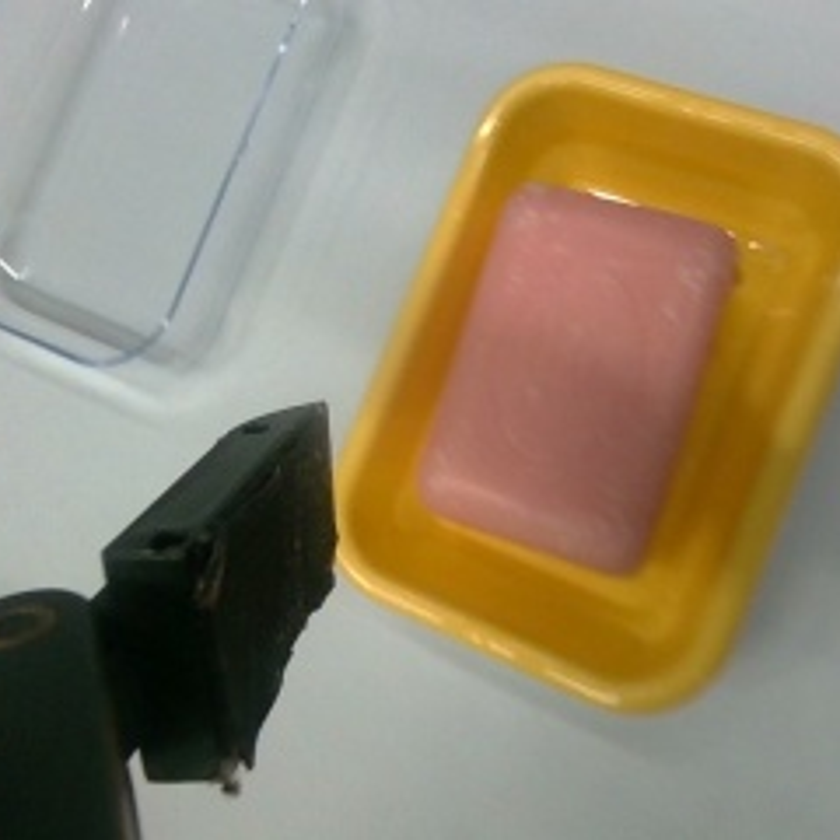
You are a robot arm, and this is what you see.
[request] Shooting from very close at one fixed distance, which of the pink soap bar seen at (610,274) or the yellow soap dish seen at (589,131) would need more photos stitched together to cover all of it?
[reply] the yellow soap dish
[request] Bucketing x into two bins where bin 0 is the right half, which does the part of the yellow soap dish seen at (589,131) fall in, column 0 or column 1?
[reply] column 0
[request] If told to leave out the narrower object, which of the pink soap bar seen at (610,274) or the yellow soap dish seen at (589,131) would you keep?
[reply] the yellow soap dish
